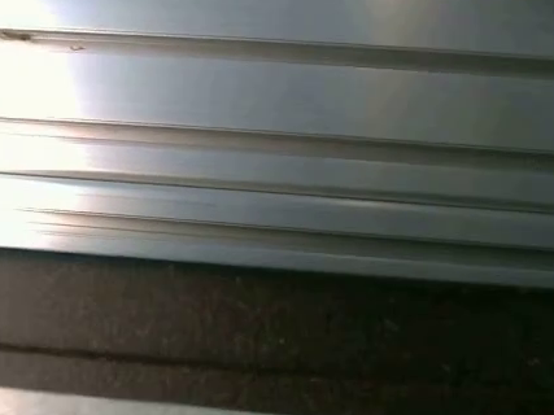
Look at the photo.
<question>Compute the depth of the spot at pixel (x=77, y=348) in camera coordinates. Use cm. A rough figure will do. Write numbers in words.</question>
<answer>four centimetres</answer>
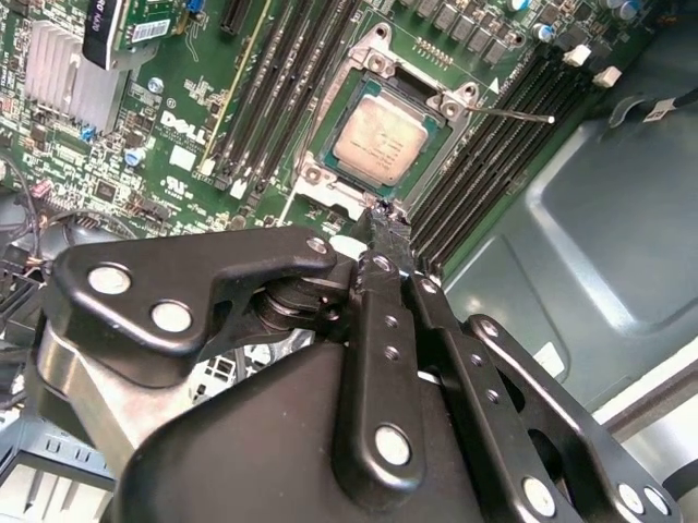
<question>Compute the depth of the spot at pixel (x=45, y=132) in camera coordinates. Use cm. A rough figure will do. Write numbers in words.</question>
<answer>twenty-five centimetres</answer>
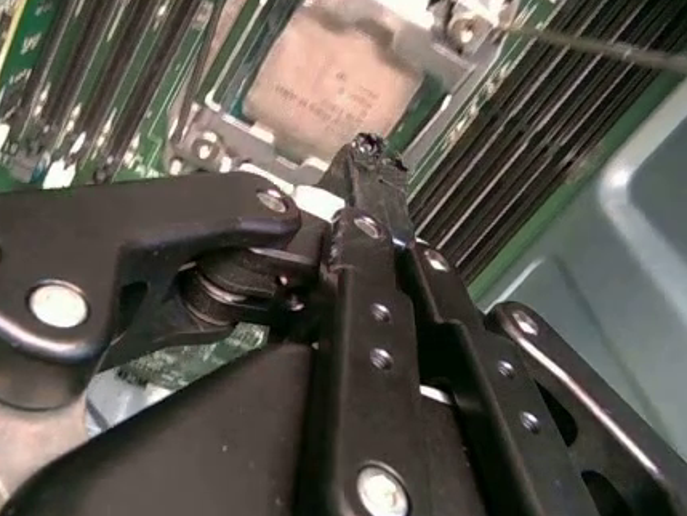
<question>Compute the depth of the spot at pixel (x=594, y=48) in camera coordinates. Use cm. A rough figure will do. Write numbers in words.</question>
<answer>nineteen centimetres</answer>
